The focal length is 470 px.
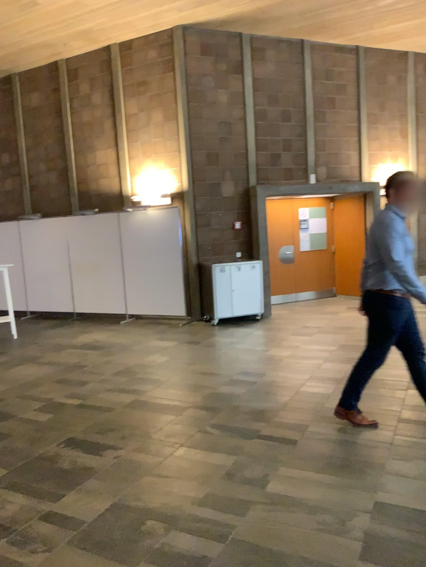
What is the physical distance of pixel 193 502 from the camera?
265 cm

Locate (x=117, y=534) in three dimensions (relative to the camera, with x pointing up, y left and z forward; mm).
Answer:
(-1291, 492, 2426)

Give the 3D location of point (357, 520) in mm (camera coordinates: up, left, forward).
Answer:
(-1218, -731, 2418)

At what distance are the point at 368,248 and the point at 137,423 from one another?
223 cm

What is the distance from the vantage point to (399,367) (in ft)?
14.4

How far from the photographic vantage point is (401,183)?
3223mm

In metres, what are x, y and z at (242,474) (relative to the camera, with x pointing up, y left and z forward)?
(-1.19, -0.17, 2.93)

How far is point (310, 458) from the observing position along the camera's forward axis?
3078mm

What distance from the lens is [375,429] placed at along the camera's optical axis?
3.43m

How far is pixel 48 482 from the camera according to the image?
2967 millimetres

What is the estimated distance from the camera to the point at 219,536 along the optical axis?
7.74 ft

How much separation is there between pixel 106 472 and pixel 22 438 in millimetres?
1004

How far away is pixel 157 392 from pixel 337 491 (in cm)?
220

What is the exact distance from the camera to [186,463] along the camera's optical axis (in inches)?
122

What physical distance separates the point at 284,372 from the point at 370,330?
166 centimetres

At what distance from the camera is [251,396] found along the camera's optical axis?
168 inches
